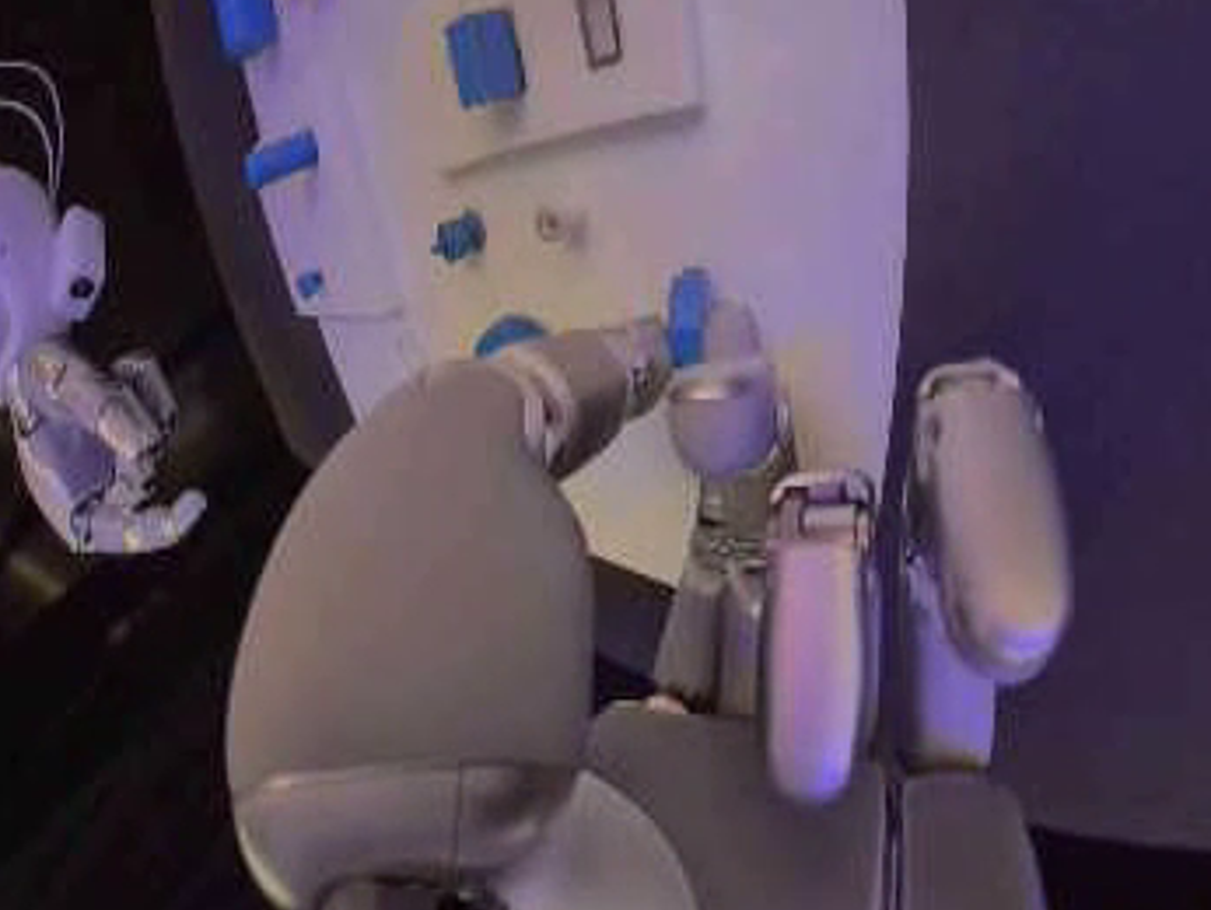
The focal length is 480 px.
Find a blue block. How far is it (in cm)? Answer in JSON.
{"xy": [484, 47], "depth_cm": 11.8}
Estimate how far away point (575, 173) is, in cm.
14.5
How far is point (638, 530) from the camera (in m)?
0.22
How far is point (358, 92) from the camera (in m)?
0.17
